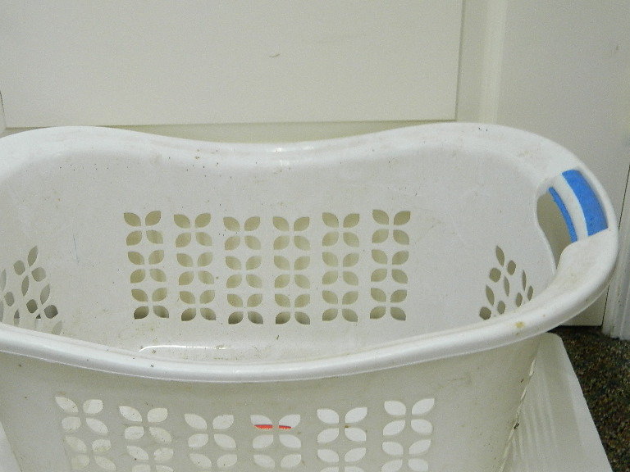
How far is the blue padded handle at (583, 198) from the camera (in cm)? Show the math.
Edges: (564, 171), (593, 235)
Real span ≈ 6.5 cm
Apparent span = sqrt((593 - 564)^2 + (235 - 171)^2) = 70 px
Focal length ≈ 990 px
Distance = focal length * real span / apparent span = 990 * 6.5 / 70 = 91.9 cm
